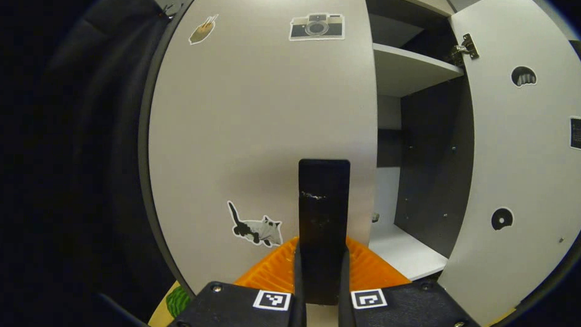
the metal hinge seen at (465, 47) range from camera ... 17.6 centimeters
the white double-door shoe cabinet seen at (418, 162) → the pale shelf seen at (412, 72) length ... 25.6 centimeters
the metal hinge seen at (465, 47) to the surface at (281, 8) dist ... 31.7 centimeters
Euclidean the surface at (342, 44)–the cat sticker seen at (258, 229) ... 22.3 centimeters
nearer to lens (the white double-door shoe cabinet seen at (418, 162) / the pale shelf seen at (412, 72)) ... the pale shelf
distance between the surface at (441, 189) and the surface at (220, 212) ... 41.0 centimeters
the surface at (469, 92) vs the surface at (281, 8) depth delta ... 5.5 centimeters
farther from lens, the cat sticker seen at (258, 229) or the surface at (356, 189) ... the cat sticker seen at (258, 229)
